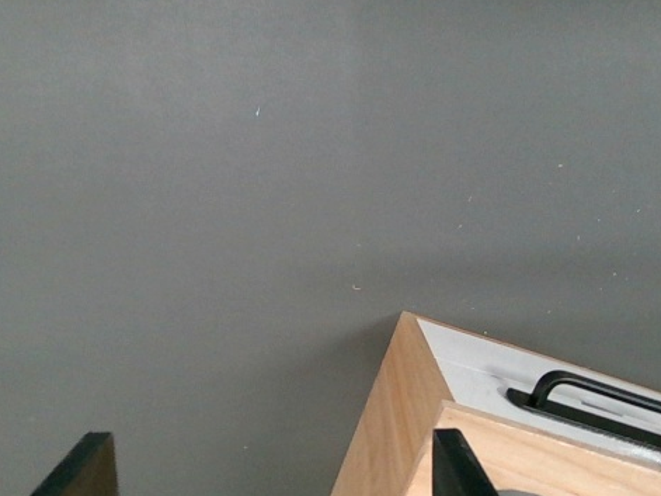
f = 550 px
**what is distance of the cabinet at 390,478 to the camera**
0.434 metres or so.

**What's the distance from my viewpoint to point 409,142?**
Looks like 0.545 metres.

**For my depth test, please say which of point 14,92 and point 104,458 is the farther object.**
Point 14,92 is further.

